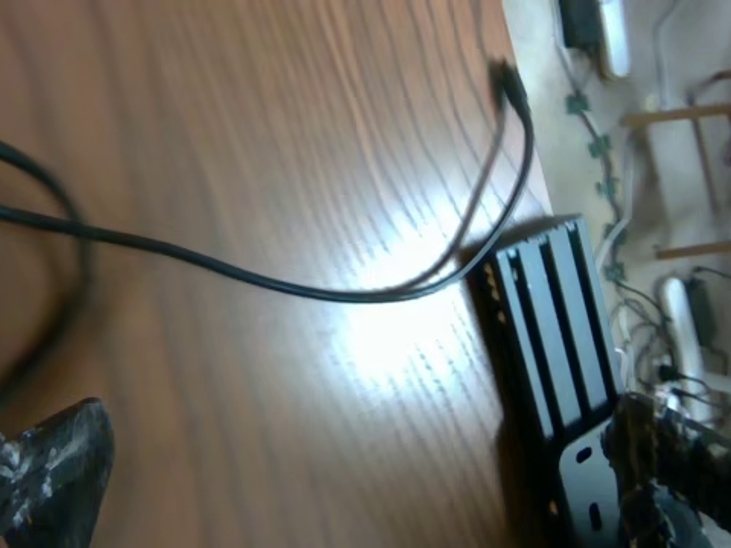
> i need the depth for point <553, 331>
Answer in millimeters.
It's 249 millimeters away.
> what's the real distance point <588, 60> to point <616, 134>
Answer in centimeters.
It's about 19.6 centimeters.
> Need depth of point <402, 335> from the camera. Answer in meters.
0.232 meters.
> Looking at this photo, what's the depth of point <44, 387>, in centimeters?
It's about 17.4 centimeters away.
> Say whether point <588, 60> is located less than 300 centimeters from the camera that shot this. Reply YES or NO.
YES
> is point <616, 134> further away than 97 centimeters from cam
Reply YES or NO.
YES
